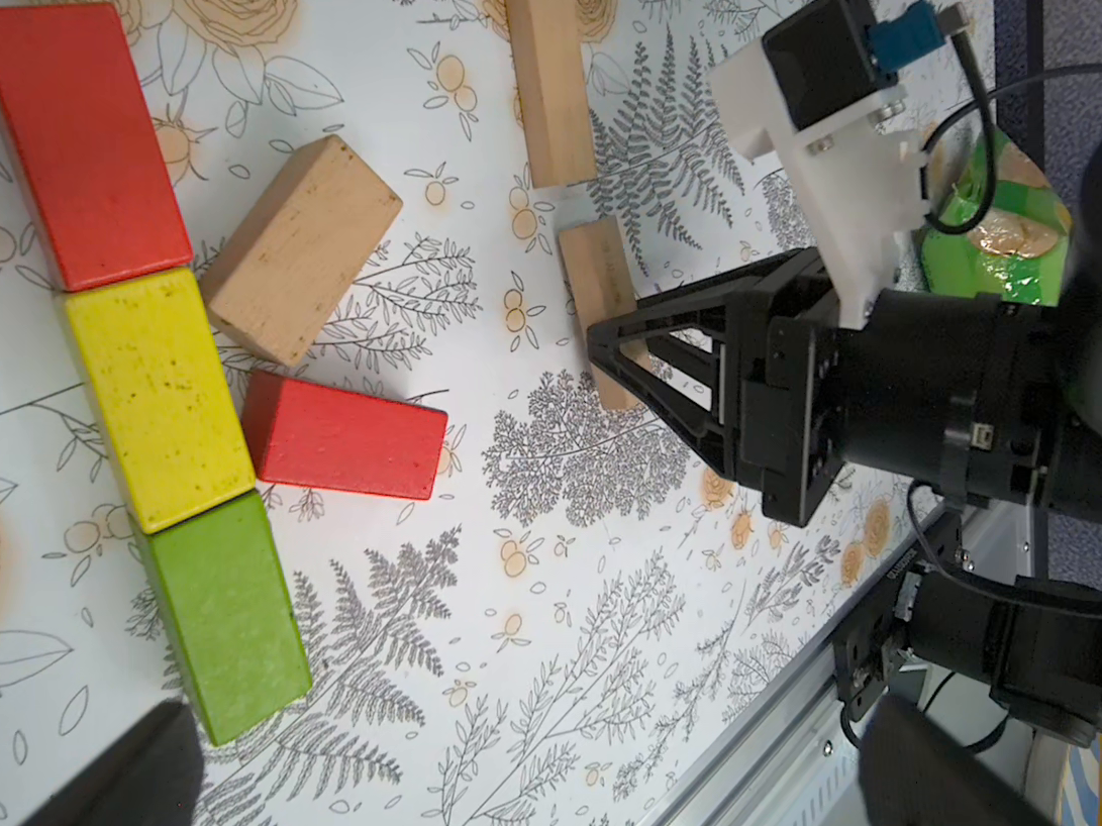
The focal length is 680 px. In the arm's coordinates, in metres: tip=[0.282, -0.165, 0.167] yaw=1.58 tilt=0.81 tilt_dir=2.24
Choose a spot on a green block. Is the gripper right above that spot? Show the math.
Green block: at (227, 615)
Going straight down, the gripper lands at: (244, 537)
Gap right in the picture: about -0.004 m
Gap up in the picture: about -0.019 m
Picture right, in the arm's axes = (cos(yaw), sin(yaw)) = (cos(1.58), sin(1.58)) = (-0.009, 1.000)
Picture up, in the arm's axes = (-sin(yaw), cos(yaw)) = (-1.000, -0.009)
Move = gap right * picture right + gap up * picture up = -0.004 * (-0.009, 1.000) + (-0.019) * (-1.000, -0.009) = (0.019, -0.004) m
Goal = tip + move = (0.282, -0.165) + (0.019, -0.004) = (0.301, -0.169) m
Length of the move = sqrt(0.019^2 + (-0.004)^2) = 0.019 m
Lined up (within 0.02 m)? 0.019 < 0.02, so yes
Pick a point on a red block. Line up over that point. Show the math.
Red block: at (76, 141)
Going straight down, the gripper lands at: (244, 537)
Gap right in the picture: about -0.039 m
Gap up in the picture: about 0.094 m
Picture right, in the arm's axes = (cos(yaw), sin(yaw)) = (cos(1.58), sin(1.58)) = (-0.009, 1.000)
Picture up, in the arm's axes = (-sin(yaw), cos(yaw)) = (-1.000, -0.009)
Move = gap right * picture right + gap up * picture up = -0.039 * (-0.009, 1.000) + 0.094 * (-1.000, -0.009) = (-0.094, -0.040) m
Goal = tip + move = (0.282, -0.165) + (-0.094, -0.040) = (0.188, -0.205) m
Length of the move = sqrt((-0.094)^2 + (-0.040)^2) = 0.102 m
Lined up before moving (within 0.02 m)? 0.102 >= 0.02, so no
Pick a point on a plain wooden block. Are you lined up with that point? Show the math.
Plain wooden block: at (301, 247)
Going straight down, the gripper lands at: (244, 537)
Gap right in the picture: about 0.015 m
Gap up in the picture: about 0.076 m
Picture right, in the arm's axes = (cos(yaw), sin(yaw)) = (cos(1.58), sin(1.58)) = (-0.009, 1.000)
Picture up, in the arm's axes = (-sin(yaw), cos(yaw)) = (-1.000, -0.009)
Move = gap right * picture right + gap up * picture up = 0.015 * (-0.009, 1.000) + 0.076 * (-1.000, -0.009) = (-0.076, 0.014) m
Goal = tip + move = (0.282, -0.165) + (-0.076, 0.014) = (0.206, -0.151) m
Length of the move = sqrt((-0.076)^2 + 0.014^2) = 0.077 m
Lined up (within 0.02 m)? 0.077 >= 0.02, so no
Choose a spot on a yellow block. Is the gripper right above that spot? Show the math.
Yellow block: at (159, 400)
Going straight down, the gripper lands at: (244, 537)
Gap right in the picture: about -0.022 m
Gap up in the picture: about 0.037 m
Picture right, in the arm's axes = (cos(yaw), sin(yaw)) = (cos(1.58), sin(1.58)) = (-0.009, 1.000)
Picture up, in the arm's axes = (-sin(yaw), cos(yaw)) = (-1.000, -0.009)
Move = gap right * picture right + gap up * picture up = -0.022 * (-0.009, 1.000) + 0.037 * (-1.000, -0.009) = (-0.037, -0.022) m
Goal = tip + move = (0.282, -0.165) + (-0.037, -0.022) = (0.245, -0.187) m
Length of the move = sqrt((-0.037)^2 + (-0.022)^2) = 0.043 m
Lined up (within 0.02 m)? 0.043 >= 0.02, so no
